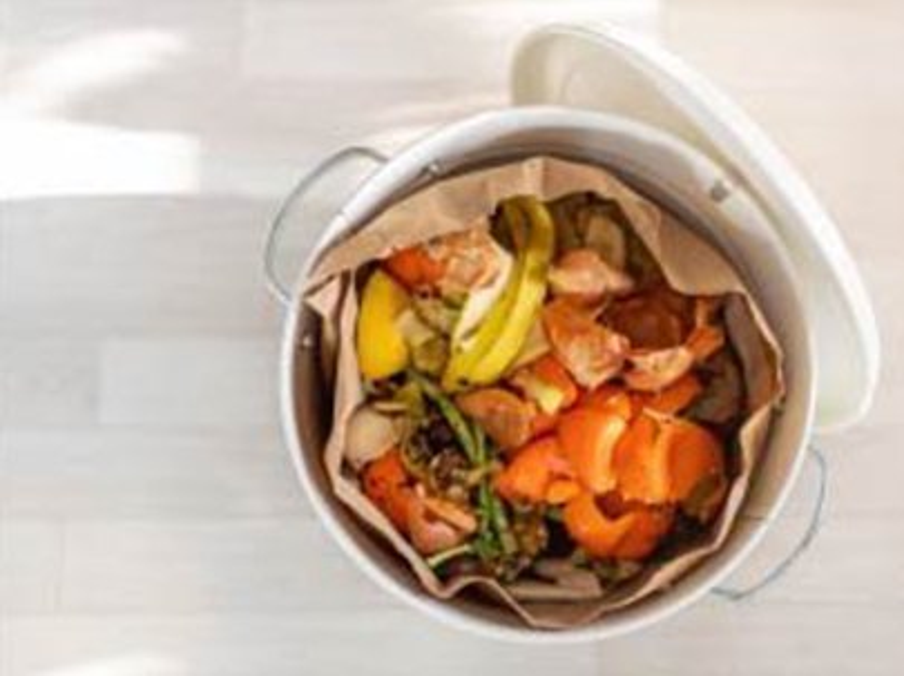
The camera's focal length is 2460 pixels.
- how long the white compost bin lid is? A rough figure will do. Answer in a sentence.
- The estimate for the length of the white compost bin lid is 21 cm.
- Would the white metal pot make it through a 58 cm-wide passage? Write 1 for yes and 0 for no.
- 1
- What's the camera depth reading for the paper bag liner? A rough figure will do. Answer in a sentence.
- The estimated depth of the paper bag liner from the camera is 114 cm.
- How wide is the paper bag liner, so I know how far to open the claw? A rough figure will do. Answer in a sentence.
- The paper bag liner has a width of 22 cm.
